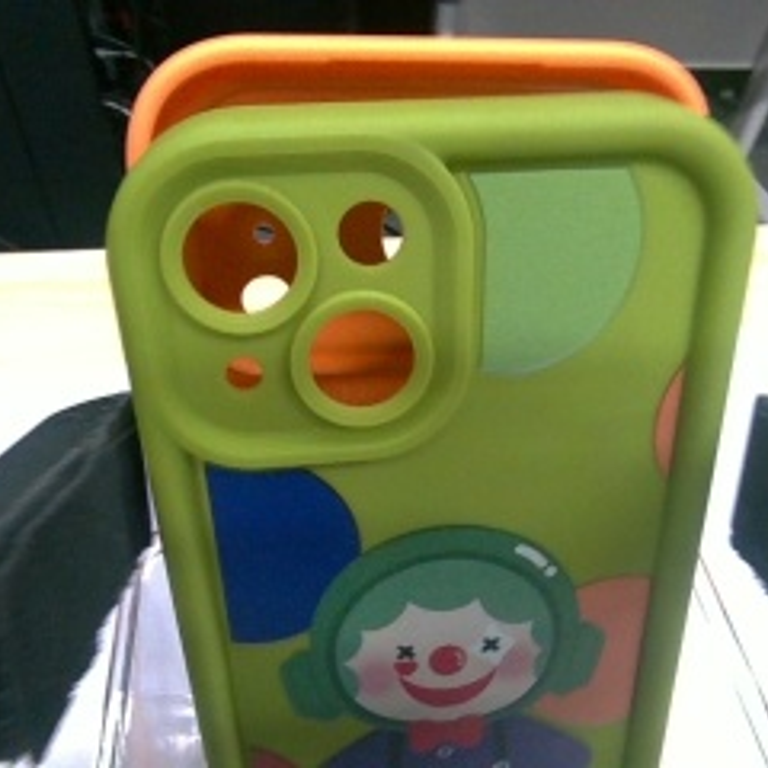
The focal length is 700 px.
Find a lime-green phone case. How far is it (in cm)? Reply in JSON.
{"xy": [430, 280], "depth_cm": 7.1}
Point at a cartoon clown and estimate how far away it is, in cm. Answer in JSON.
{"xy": [452, 635], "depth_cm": 8.8}
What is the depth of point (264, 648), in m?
0.09
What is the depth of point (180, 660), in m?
0.18
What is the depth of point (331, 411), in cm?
7.5
